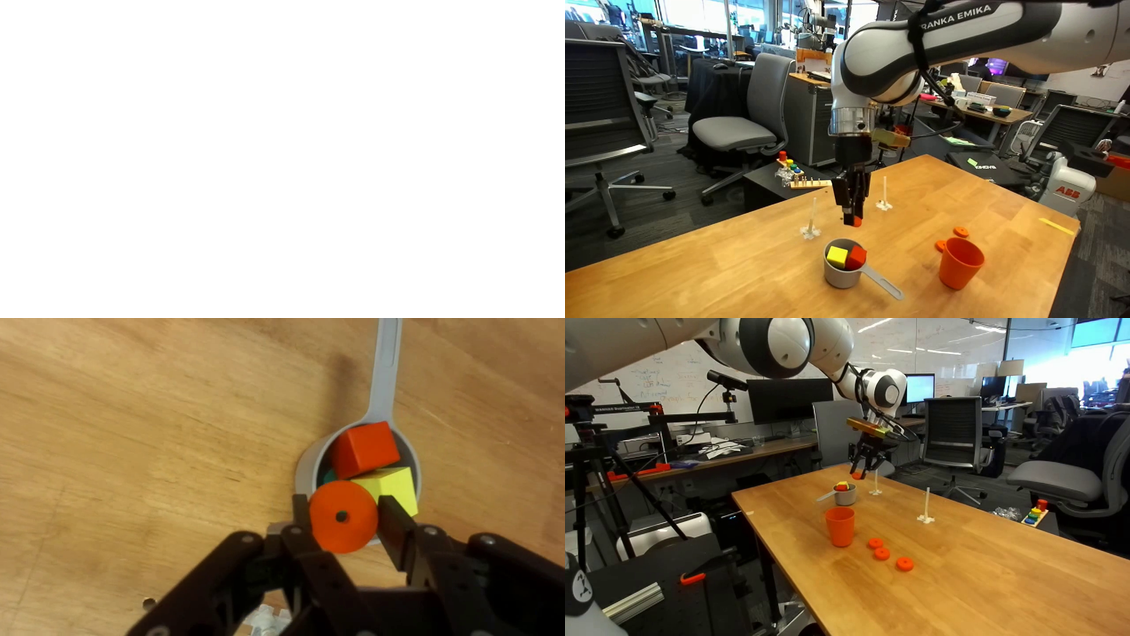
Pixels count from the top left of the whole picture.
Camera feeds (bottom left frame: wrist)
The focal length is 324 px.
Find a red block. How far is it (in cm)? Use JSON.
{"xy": [373, 446], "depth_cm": 21.1}
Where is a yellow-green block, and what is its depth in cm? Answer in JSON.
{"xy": [397, 487], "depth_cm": 22.1}
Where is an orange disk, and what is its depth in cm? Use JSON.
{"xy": [340, 537], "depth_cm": 16.4}
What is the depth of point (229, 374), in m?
0.25
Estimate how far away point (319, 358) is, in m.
0.27
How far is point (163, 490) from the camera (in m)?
0.24
